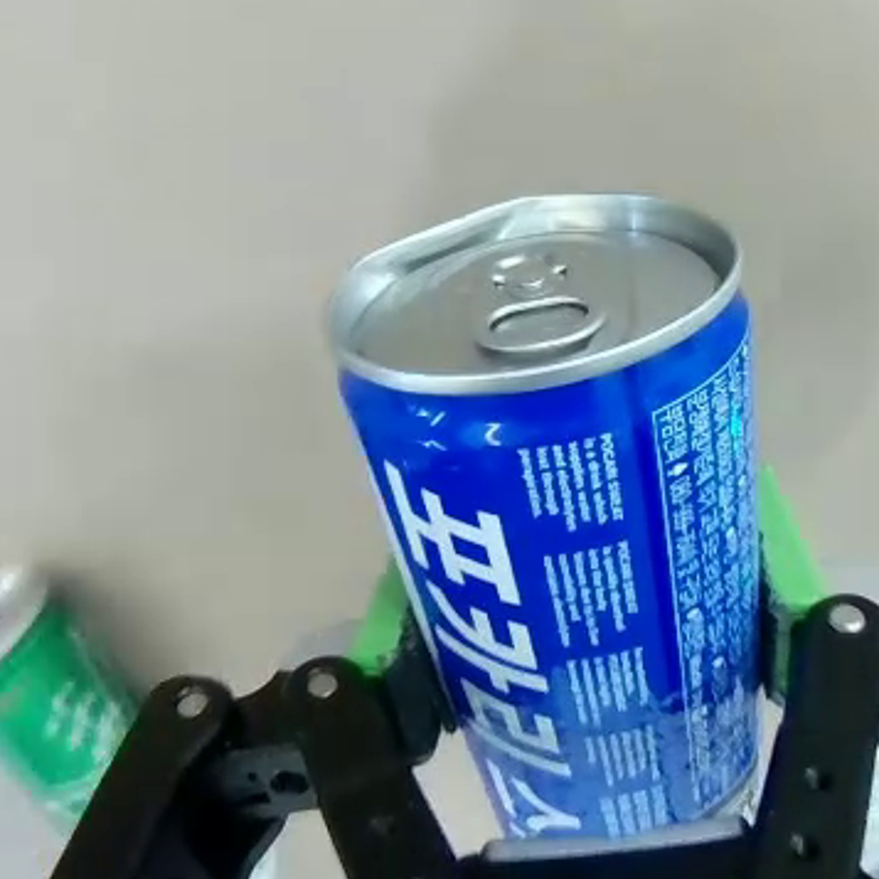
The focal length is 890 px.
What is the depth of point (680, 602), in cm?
10.4
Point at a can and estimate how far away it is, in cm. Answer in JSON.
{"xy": [547, 353], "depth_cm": 9.4}
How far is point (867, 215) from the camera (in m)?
0.210
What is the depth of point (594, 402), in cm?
9.2
